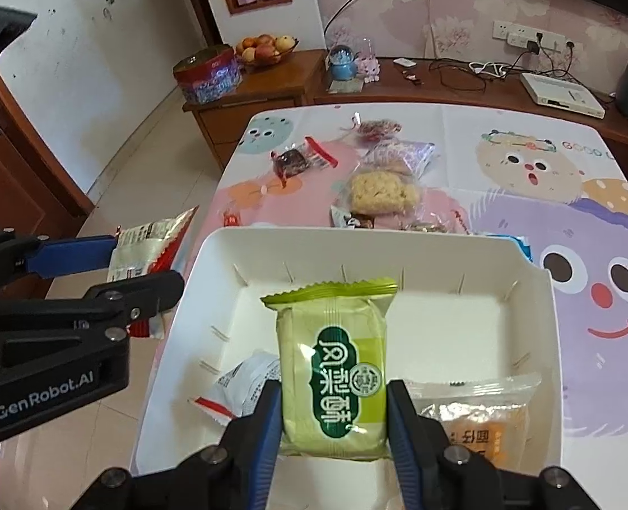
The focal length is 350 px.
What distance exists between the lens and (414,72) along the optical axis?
1.25 meters

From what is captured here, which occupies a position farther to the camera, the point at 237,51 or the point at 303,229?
the point at 237,51

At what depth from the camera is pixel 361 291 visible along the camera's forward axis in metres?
0.12

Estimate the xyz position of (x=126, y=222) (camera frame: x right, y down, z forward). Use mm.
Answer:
(-1003, -201, 1638)

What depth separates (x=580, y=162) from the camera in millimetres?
413

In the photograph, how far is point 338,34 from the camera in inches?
52.46

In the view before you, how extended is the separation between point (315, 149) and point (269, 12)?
112.4cm

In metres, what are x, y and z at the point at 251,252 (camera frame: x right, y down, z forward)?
(-0.064, -0.003, 0.348)

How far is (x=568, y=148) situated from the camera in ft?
1.43

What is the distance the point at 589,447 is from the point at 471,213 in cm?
29.9

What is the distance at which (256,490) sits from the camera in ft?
0.21

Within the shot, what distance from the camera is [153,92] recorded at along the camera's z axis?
223.8cm

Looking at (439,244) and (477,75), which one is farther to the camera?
(477,75)

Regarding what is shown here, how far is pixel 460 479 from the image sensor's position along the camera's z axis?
0.194ft

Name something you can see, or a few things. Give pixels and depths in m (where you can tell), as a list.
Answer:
- rice cracker bag (383, 192): 0.398 m
- green pastry packet (333, 369): 0.111 m
- white plastic bin (545, 279): 0.232 m
- clear-wrapped cake (478, 413)

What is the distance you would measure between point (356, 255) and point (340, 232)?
0.03 metres

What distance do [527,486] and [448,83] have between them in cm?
140.8

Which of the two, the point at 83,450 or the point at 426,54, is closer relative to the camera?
the point at 83,450
